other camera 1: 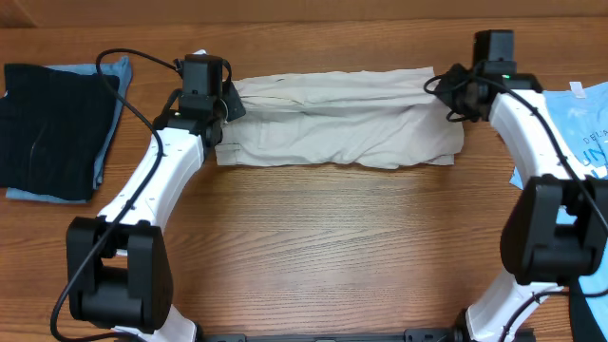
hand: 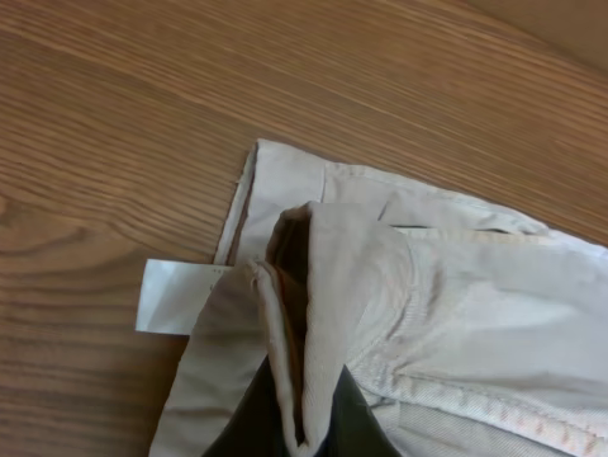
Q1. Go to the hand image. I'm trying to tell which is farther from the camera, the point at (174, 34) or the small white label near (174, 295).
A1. the point at (174, 34)

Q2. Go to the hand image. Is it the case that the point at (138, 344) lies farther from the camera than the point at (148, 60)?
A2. no

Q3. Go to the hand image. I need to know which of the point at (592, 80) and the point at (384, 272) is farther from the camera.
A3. the point at (592, 80)

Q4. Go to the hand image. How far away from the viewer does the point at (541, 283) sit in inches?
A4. 10.4 inches

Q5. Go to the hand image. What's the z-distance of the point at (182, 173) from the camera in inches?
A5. 9.2 inches

